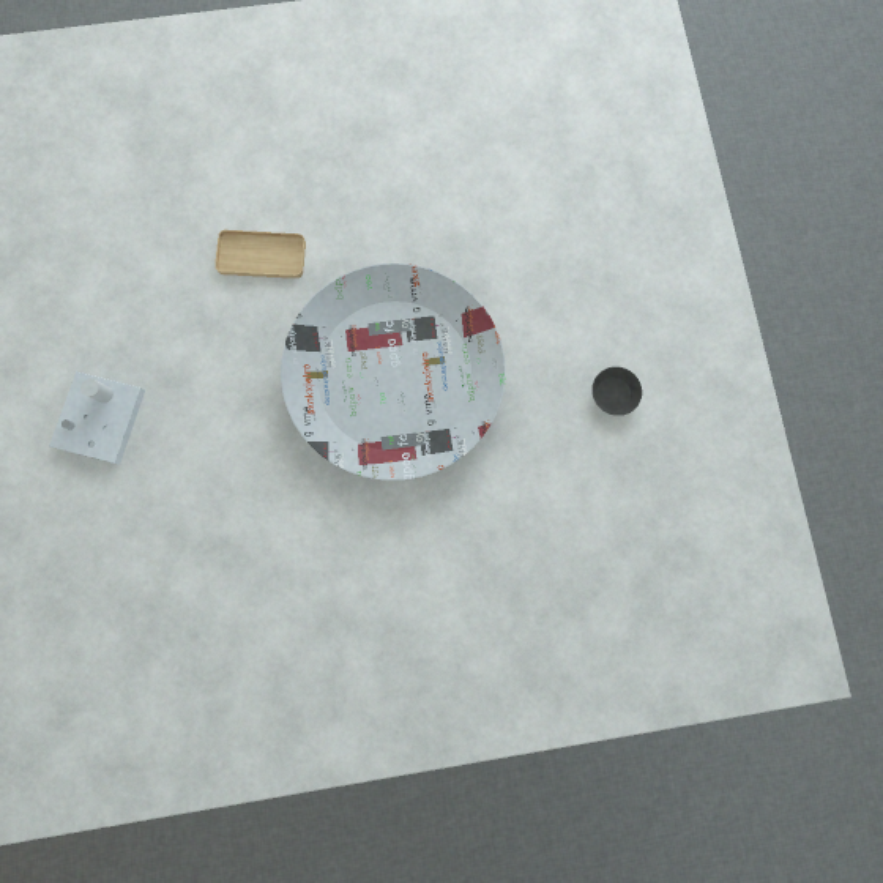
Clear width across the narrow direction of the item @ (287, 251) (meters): 0.056 m
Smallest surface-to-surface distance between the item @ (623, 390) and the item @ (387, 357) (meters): 0.113 m
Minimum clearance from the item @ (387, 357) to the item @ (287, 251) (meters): 0.050 m
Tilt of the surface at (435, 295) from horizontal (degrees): 34 degrees
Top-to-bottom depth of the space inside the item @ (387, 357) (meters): 0.028 m
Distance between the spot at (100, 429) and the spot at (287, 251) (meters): 0.326 m
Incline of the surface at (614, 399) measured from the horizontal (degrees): 1 degree
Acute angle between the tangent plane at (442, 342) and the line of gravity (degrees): 90 degrees
